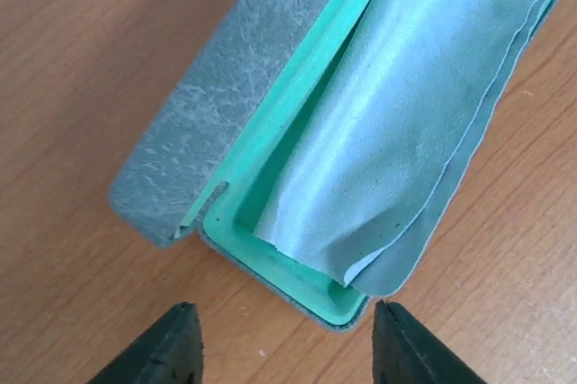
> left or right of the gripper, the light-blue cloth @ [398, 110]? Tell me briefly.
The light-blue cloth @ [398, 110] lies to the gripper's right.
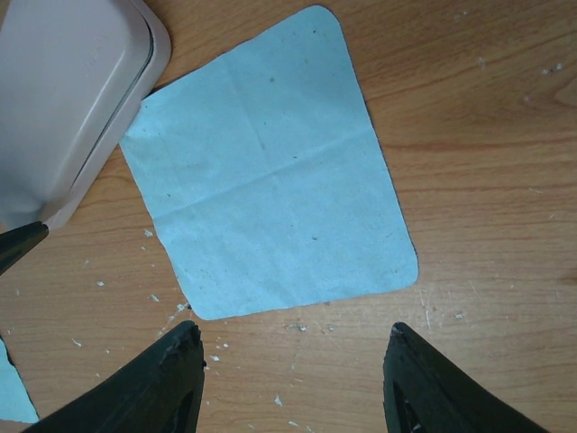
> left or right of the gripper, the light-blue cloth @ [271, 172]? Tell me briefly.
The light-blue cloth @ [271, 172] lies to the gripper's left.
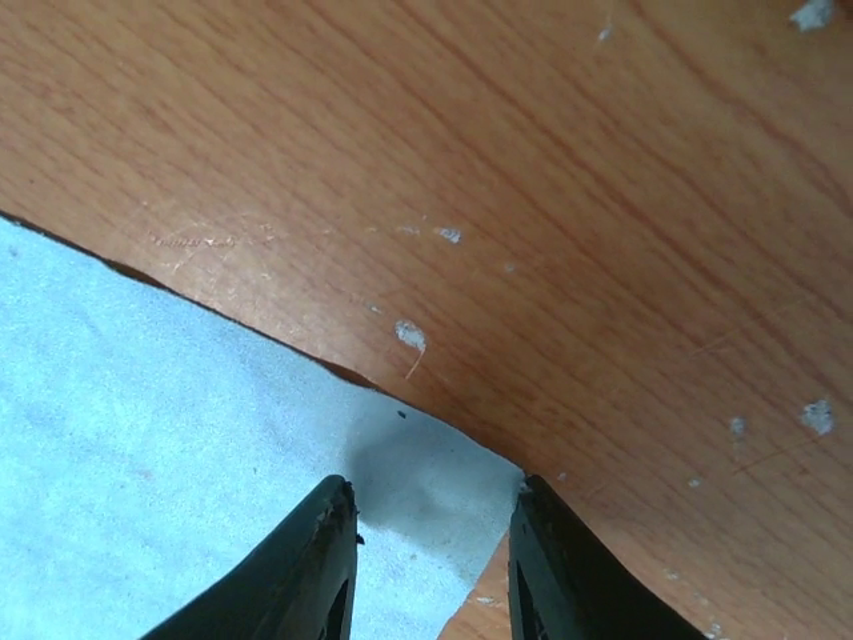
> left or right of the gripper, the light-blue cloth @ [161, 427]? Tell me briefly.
The light-blue cloth @ [161, 427] lies to the gripper's left.
